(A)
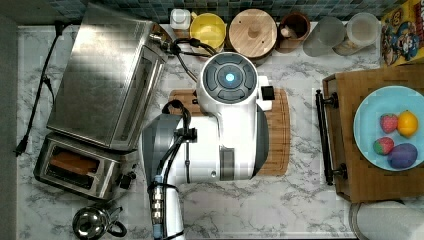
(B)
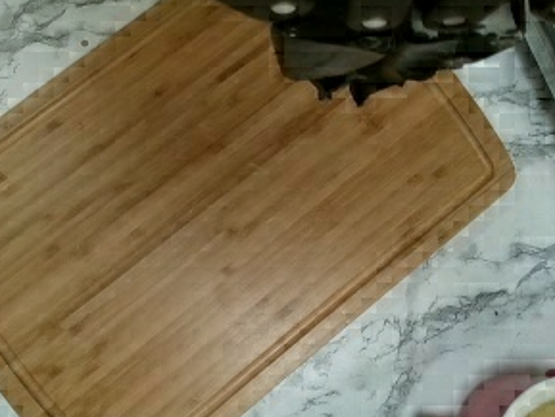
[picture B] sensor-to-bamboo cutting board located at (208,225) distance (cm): 45
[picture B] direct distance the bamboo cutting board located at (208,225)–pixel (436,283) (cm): 18
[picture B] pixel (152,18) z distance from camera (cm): 48
